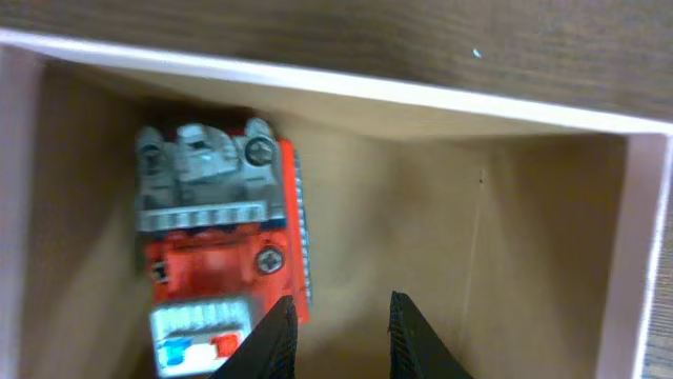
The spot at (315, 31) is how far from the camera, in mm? Depth: 193 millimeters.
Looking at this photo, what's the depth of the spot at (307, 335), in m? Close to 0.199 meters.
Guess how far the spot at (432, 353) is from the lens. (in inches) The depth is 2.5 inches.
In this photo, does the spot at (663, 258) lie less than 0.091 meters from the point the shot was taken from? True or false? False
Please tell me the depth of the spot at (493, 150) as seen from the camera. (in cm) Maybe 18.9 centimeters.
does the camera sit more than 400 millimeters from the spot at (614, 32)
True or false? False
